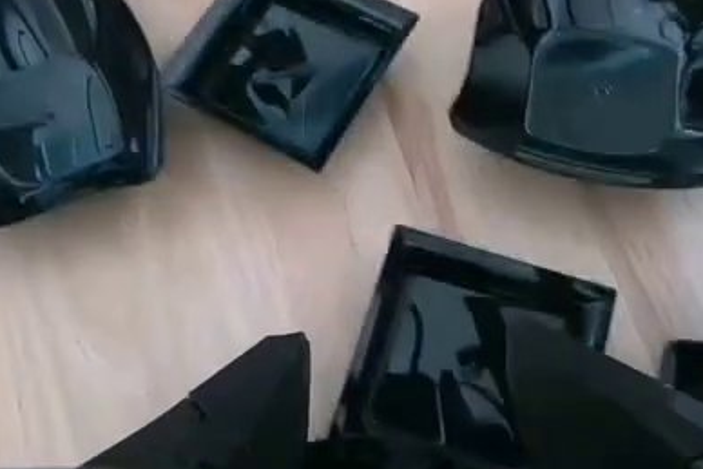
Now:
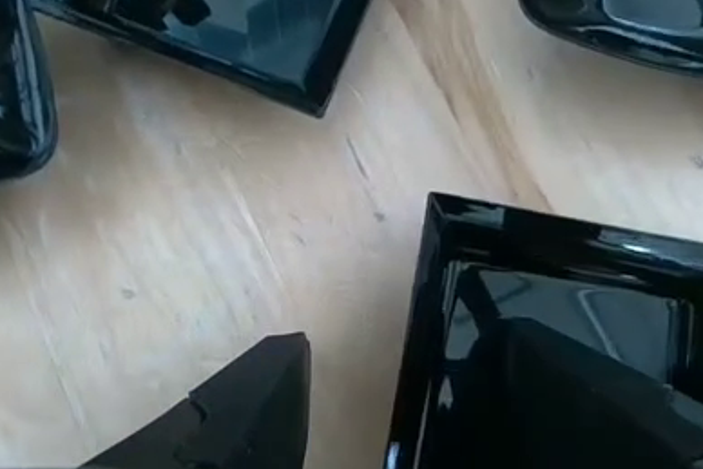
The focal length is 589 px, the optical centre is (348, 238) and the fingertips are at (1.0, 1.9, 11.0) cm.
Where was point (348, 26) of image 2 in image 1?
[348, 123]
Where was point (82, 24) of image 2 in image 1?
[188, 102]
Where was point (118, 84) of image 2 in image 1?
[202, 140]
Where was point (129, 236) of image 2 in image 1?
[193, 235]
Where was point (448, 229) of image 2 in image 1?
[405, 250]
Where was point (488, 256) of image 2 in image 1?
[430, 272]
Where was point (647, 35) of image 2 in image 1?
[553, 149]
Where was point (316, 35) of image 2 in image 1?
[328, 123]
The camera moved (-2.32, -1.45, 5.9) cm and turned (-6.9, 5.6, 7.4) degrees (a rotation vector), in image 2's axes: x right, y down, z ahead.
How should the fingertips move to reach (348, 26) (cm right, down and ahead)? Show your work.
In image 1: (348, 123)
Lens distortion: small
Without the rotation = (348, 123) rotated by (6.9, -5.6, -7.4) degrees = (269, 51)
Shift in x = 269 − 348 = -79 px
Pixels from centre = 269 − 348 = -79 px
Depth = (focal length × move right − pixels from centre × move ahead) ÷ shift = (589 × (-2.32) − (-79) × 5.9) ÷ (-79) = (-1366.48 − (-466.1)) ÷ (-79) = -900.38 ÷ (-79) = 11.4 cm
Right of the camera = (x − centre x) × depth ÷ focal length = (348 − 348) × 11.4 ÷ 589 = 0.0 cm
Down from the camera = (y − centre y) × depth ÷ focal length = (26 − 238) × 11.4 ÷ 589 = -4.1 cm
Offset = (right, down, depth) − fingertips = (0.0, -4.1, 11.4) − (1.0, 1.9, 11.0) = (-1.0, -6.0, 0.4) cm
Between the fingers? no
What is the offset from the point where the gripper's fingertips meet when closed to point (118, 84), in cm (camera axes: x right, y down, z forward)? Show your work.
In image 1: (202, 140)
Lens distortion: small
Without the rotation = (202, 140) rotated by (6.9, -5.6, -7.4) degrees = (117, 86)
Shift in y = 86 − 84 = 2 px, too small to triangulate
Estimated depth ≈ 12.0 cm
Right of the camera = (x − centre x) × depth ÷ focal length = (118 − 348) × 12.0 ÷ 589 = -4.7 cm
Down from the camera = (y − centre y) × depth ÷ focal length = (84 − 238) × 12.0 ÷ 589 = -3.1 cm
Offset = (right, down, depth) − fingertips = (-4.7, -3.1, 12.0) − (1.0, 1.9, 11.0) = (-5.7, -5.0, 1.0) cm
Between the fingers? no
